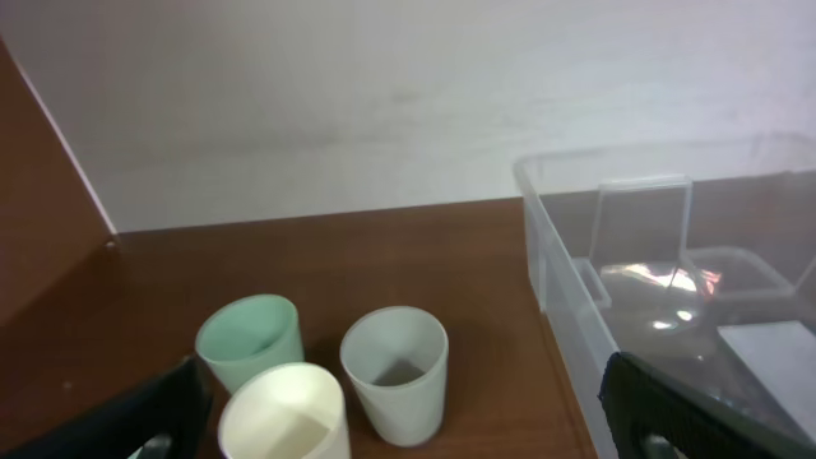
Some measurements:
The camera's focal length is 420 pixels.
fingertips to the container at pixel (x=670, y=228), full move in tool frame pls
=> Right 28 centimetres, down 12 centimetres, forward 33 centimetres.
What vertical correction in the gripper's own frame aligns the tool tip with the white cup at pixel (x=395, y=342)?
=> Down 16 centimetres.
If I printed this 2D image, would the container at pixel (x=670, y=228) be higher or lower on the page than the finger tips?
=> Higher.
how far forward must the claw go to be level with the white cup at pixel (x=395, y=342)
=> 19 centimetres.
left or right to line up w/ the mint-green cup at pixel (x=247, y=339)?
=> Left.
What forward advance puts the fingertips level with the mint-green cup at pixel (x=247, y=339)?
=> 22 centimetres.
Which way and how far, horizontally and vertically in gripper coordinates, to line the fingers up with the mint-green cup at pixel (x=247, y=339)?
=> Left 14 centimetres, down 18 centimetres.
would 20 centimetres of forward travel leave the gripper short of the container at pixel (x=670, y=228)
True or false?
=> True.
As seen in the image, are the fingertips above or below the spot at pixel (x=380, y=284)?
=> Below.
